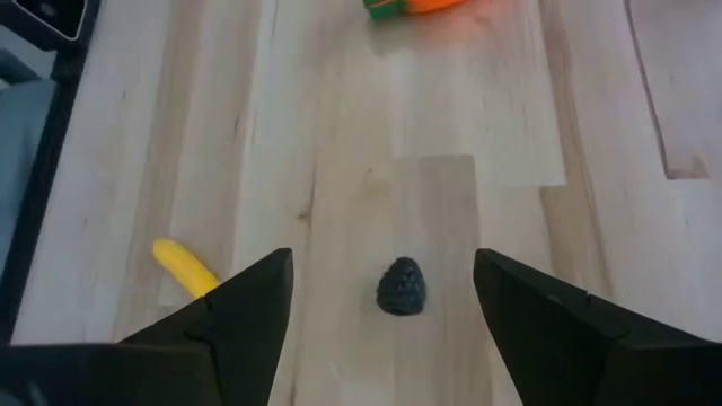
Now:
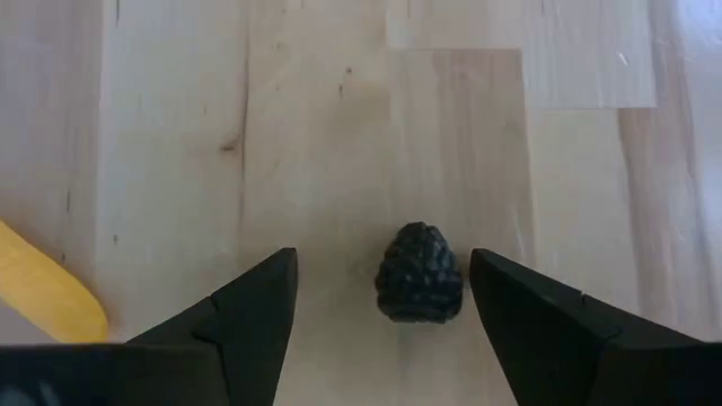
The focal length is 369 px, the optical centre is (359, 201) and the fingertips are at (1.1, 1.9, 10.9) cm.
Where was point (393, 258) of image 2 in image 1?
[385, 275]
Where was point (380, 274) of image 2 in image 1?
[377, 284]
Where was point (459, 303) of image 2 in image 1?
[423, 303]
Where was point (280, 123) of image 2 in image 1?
[331, 202]
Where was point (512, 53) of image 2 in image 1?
[468, 157]
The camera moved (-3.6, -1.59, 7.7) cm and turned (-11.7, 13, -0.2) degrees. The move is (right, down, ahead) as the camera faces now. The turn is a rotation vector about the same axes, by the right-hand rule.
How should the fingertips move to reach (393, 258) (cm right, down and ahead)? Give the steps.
Same point in image 1: (385, 275)
Lens distortion: small
Without the rotation = (385, 275) rotated by (11.7, -13, 0.2) degrees = (301, 199)
Parallax in x = 301 − 393 = -92 px
Pixels from centre = 301 − 359 = -58 px
Depth = (focal length × move right − pixels from centre × move ahead) ÷ parallax = (369 × (-3.6) − (-58) × 7.7) ÷ (-92) = (-1328.4 − (-446.6)) ÷ (-92) = -881.8 ÷ (-92) = 9.6 cm
Right of the camera = (x − centre x) × depth ÷ focal length = (393 − 359) × 9.6 ÷ 369 = 0.9 cm
Down from the camera = (y − centre y) × depth ÷ focal length = (258 − 201) × 9.6 ÷ 369 = 1.5 cm
From the fingertips = (right, down, depth) − fingertips = (0.9, 1.5, 9.6) − (1.1, 1.9, 10.9) = (-0.2, -0.4, -1.3) cm
Between the fingers? yes
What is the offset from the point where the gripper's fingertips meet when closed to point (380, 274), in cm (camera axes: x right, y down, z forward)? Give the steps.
Same point in image 1: (377, 284)
Lens distortion: small
Without the rotation = (377, 284) rotated by (11.7, -13, 0.2) degrees = (293, 208)
Parallax in x = 293 − 380 = -87 px
Pixels from centre = 293 − 359 = -66 px
Depth = (focal length × move right − pixels from centre × move ahead) ÷ parallax = (369 × (-3.6) − (-66) × 7.7) ÷ (-87) = (-1328.4 − (-508.2)) ÷ (-87) = -820.2 ÷ (-87) = 9.4 cm
Right of the camera = (x − centre x) × depth ÷ focal length = (380 − 359) × 9.4 ÷ 369 = 0.5 cm
Down from the camera = (y − centre y) × depth ÷ focal length = (274 − 201) × 9.4 ÷ 369 = 1.9 cm
From the fingertips = (right, down, depth) − fingertips = (0.5, 1.9, 9.4) − (1.1, 1.9, 10.9) = (-0.6, 0.0, -1.5) cm
Between the fingers? yes
